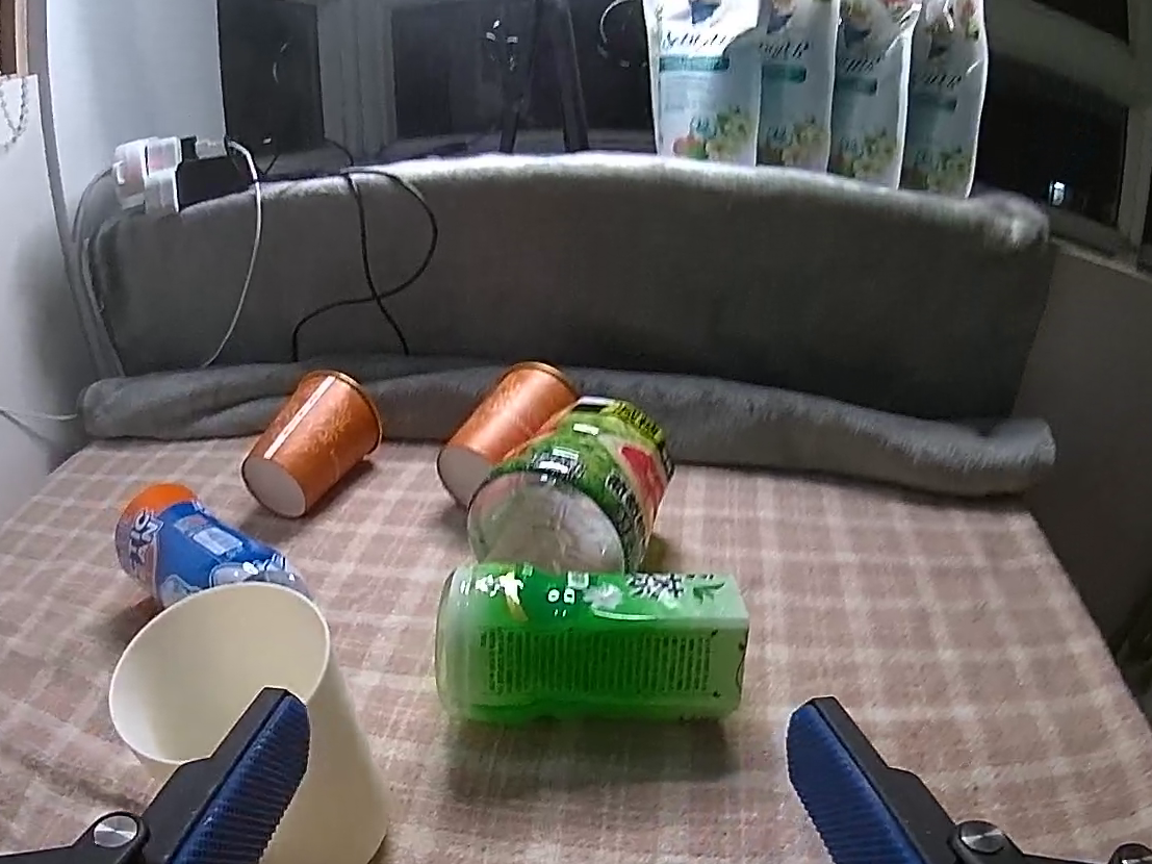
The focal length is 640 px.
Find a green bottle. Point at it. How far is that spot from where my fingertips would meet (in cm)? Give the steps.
Where the fingertips would meet: at (547, 702), depth: about 12.9 cm
Green bottle: at (530, 644), depth: about 22.5 cm
Ahead = object depth - fingertip depth = 22.5 - 12.9 = 9.6 cm
Right of the fingertips: about -0.5 cm
Down from the fingertips: about 0.6 cm
Total distance = sqrt(ahead^2 + right^2 + down^2) = sqrt(9.6^2 + (-0.5)^2 + 0.6^2) = 9.6 cm
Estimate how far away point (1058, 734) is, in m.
0.217
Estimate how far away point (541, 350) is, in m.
0.451
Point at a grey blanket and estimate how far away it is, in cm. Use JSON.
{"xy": [726, 423], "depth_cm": 40.4}
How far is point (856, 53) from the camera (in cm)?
37.0
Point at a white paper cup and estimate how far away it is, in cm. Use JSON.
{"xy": [201, 663], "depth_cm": 19.1}
